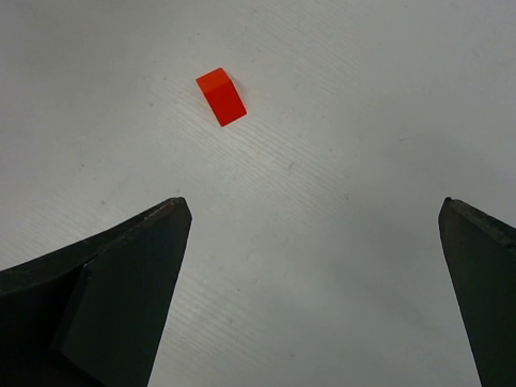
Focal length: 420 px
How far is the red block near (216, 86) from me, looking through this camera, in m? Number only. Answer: 0.338
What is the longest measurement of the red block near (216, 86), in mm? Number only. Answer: 44
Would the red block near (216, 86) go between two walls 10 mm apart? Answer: No
